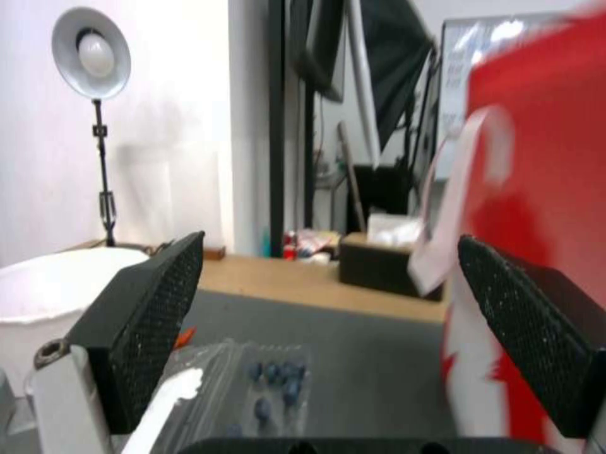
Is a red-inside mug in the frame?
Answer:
No
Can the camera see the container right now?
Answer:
Yes
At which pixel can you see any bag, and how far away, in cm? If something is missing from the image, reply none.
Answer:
542,157, 17.2 cm
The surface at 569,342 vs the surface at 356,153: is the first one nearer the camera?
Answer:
Yes
